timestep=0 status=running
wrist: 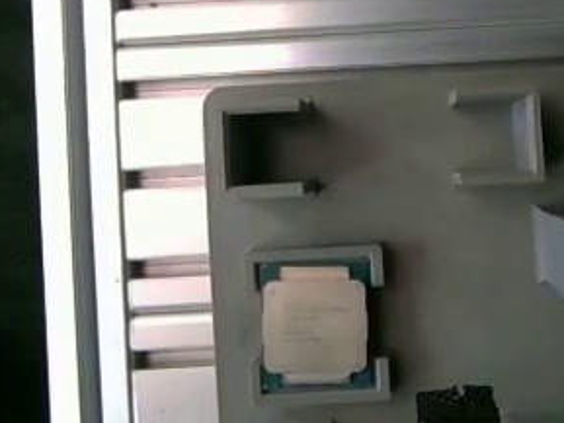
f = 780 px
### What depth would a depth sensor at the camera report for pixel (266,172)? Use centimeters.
34.5 cm.

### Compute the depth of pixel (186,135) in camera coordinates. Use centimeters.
35.5 cm.

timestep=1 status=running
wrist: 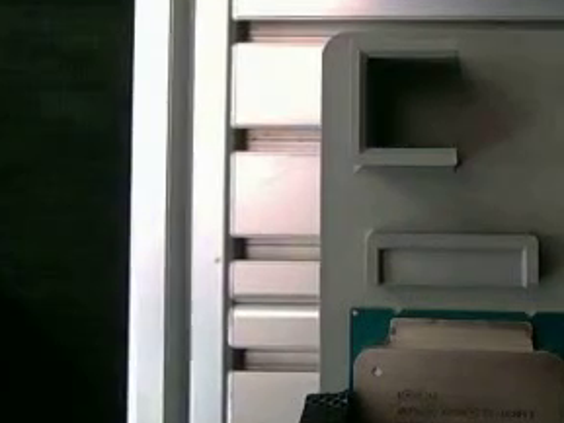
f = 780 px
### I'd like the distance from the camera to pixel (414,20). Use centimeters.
27.4 cm.

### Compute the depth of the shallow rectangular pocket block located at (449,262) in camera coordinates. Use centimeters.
26.2 cm.

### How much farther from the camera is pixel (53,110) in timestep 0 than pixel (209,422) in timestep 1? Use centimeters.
6.3 cm.

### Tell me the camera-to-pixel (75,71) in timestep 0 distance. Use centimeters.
36.3 cm.

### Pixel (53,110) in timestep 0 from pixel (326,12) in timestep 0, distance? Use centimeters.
12.9 cm.

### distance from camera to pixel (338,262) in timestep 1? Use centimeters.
27.8 cm.

